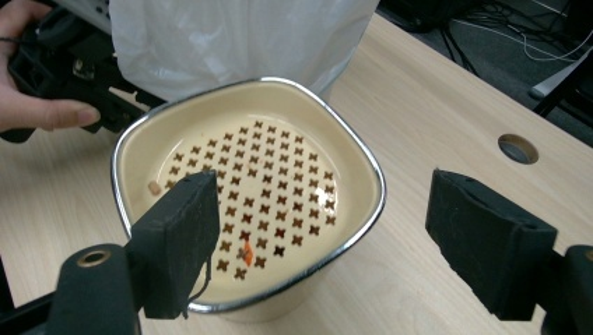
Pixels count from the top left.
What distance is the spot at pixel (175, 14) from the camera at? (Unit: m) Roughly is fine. 0.19
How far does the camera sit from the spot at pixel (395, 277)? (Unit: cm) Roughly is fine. 28
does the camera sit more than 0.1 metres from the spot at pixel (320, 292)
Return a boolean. true
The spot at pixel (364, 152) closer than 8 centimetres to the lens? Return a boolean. false
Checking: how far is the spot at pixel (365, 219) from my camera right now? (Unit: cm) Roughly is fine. 17
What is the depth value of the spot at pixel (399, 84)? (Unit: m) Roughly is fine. 0.44
